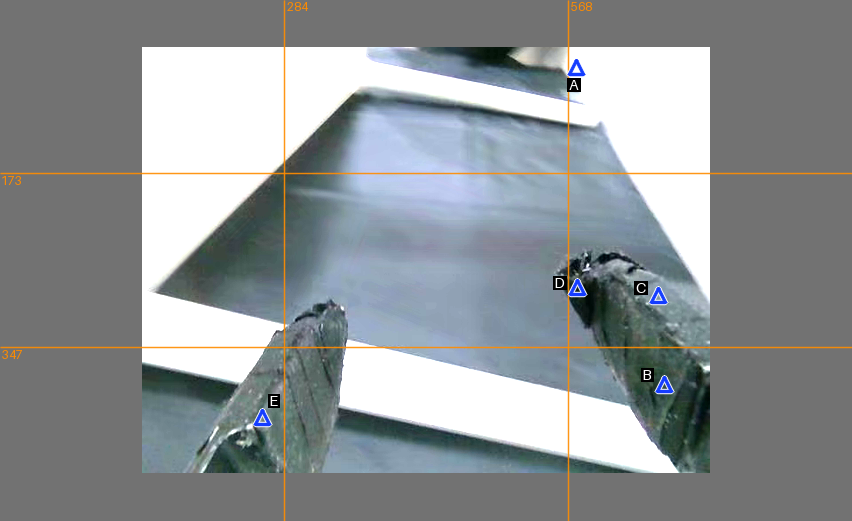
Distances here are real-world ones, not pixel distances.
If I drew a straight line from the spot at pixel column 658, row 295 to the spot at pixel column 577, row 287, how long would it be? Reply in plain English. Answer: The distance separating the spot at pixel column 658, row 295 and the spot at pixel column 577, row 287 is roughly 20 mm.
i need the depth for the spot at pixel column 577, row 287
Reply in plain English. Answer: The spot at pixel column 577, row 287 lies at roughly 90 mm from the camera.
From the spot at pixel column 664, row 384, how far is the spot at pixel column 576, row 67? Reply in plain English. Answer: The direct distance between the spot at pixel column 664, row 384 and the spot at pixel column 576, row 67 works out to 926 mm.
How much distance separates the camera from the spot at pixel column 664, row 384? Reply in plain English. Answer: The picture puts the spot at pixel column 664, row 384 at a depth of 67 mm.
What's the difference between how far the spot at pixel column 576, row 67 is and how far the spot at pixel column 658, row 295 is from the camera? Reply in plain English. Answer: The distance from the camera to the spot at pixel column 576, row 67 exceeds that to the spot at pixel column 658, row 295 by 744 mm.
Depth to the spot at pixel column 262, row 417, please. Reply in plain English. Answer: Relative to the camera, the spot at pixel column 262, row 417 sits at a depth of 61 mm.
